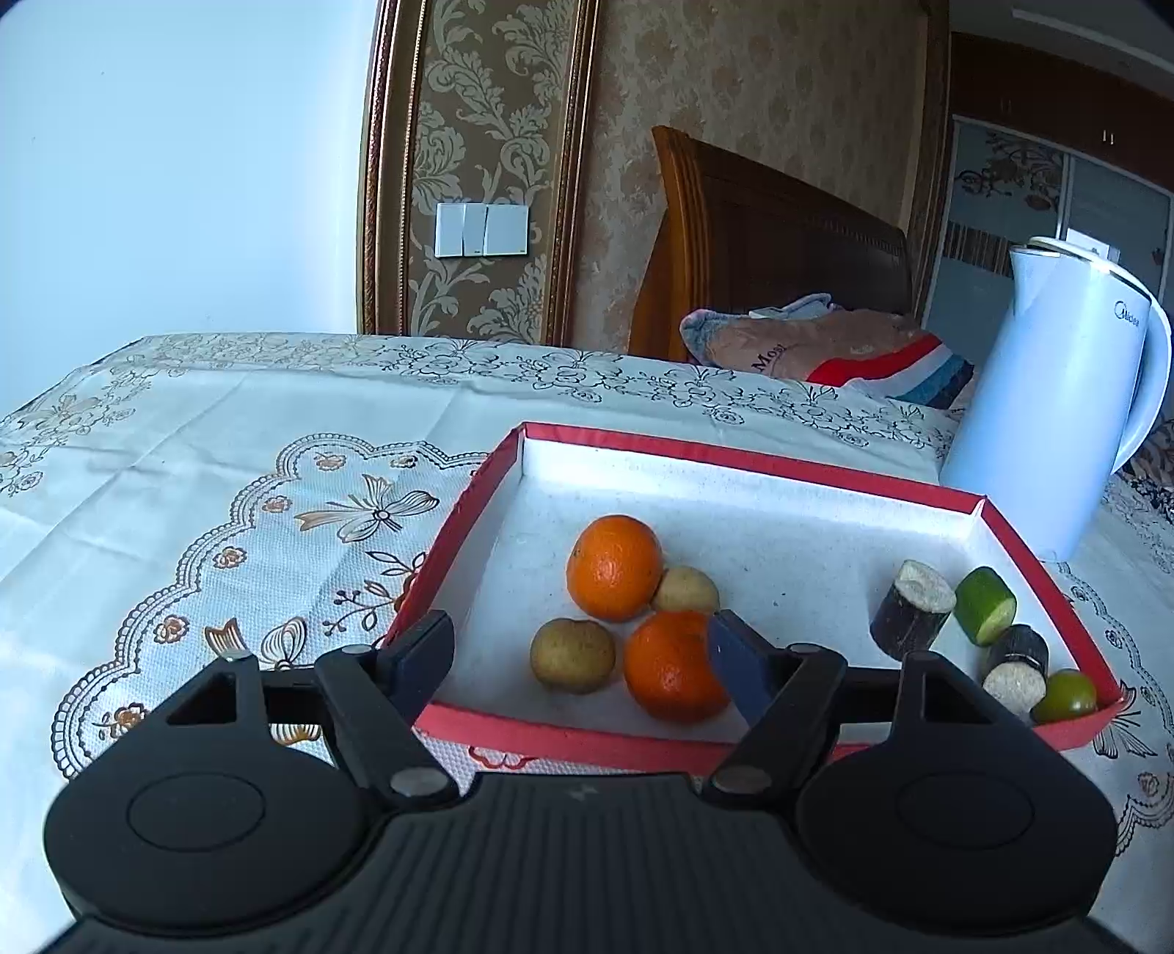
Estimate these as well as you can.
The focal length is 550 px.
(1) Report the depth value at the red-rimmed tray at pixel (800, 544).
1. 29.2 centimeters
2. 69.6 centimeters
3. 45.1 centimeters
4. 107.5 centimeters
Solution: 1.
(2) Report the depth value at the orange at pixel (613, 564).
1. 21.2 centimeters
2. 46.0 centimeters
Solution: 1.
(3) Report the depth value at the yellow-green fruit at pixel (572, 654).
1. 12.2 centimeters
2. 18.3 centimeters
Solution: 2.
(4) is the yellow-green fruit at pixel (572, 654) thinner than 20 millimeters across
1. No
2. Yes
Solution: 1.
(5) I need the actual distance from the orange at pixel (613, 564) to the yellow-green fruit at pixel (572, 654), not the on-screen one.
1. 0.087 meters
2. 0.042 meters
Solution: 2.
